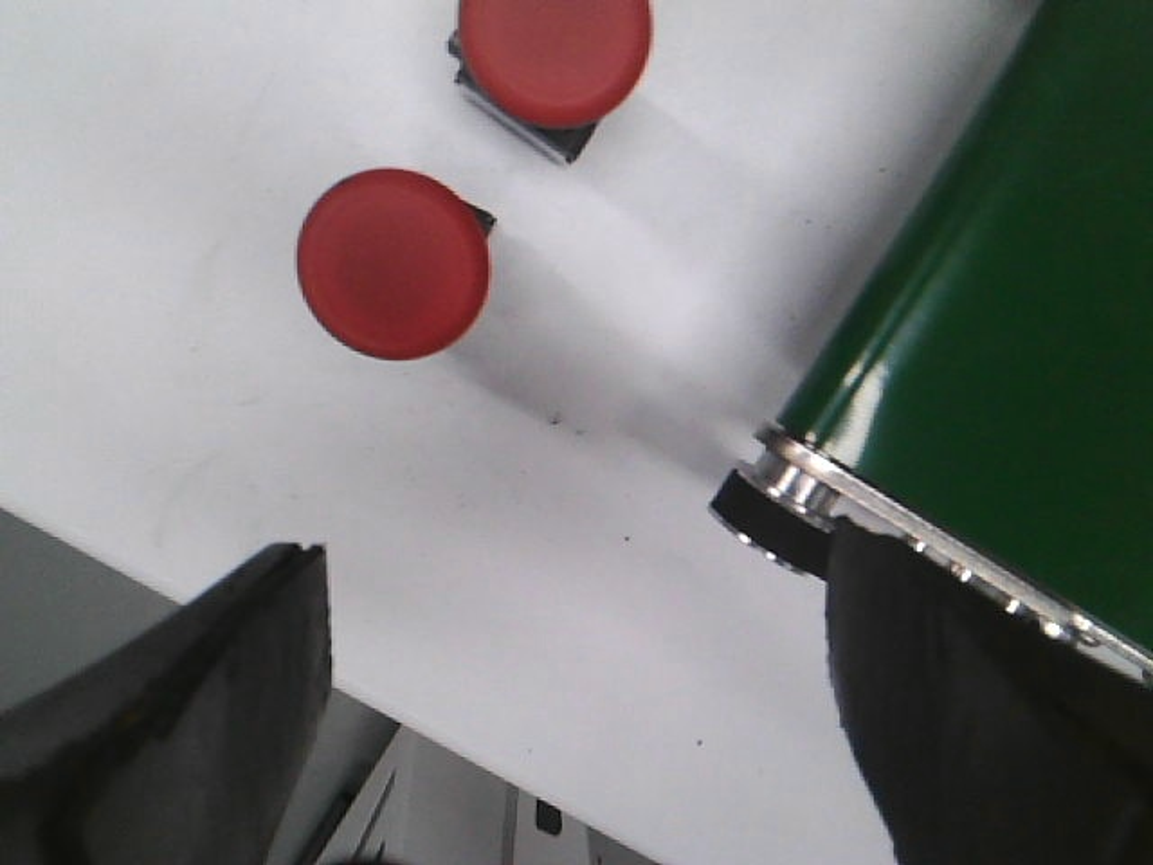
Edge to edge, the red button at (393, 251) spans 4 centimeters.
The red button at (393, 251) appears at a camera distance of 18 centimeters.
